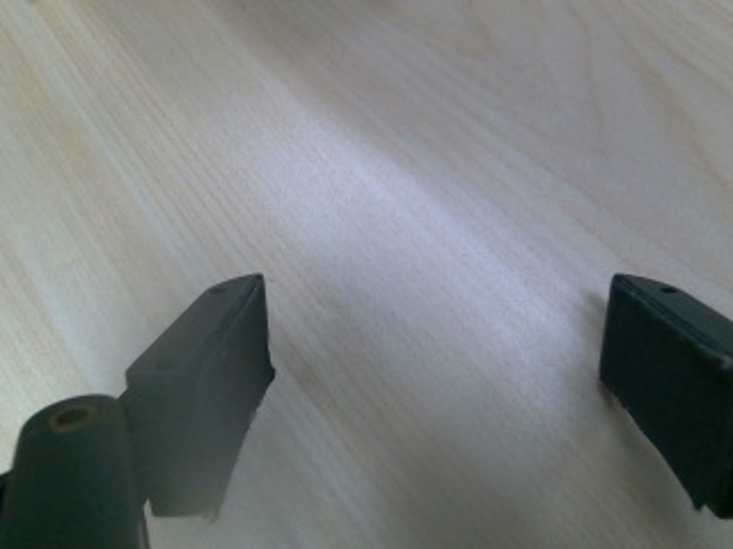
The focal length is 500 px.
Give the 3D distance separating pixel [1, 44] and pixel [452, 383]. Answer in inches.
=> About 6.4 inches, straight-line.
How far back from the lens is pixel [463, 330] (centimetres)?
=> Maybe 11.1 centimetres.
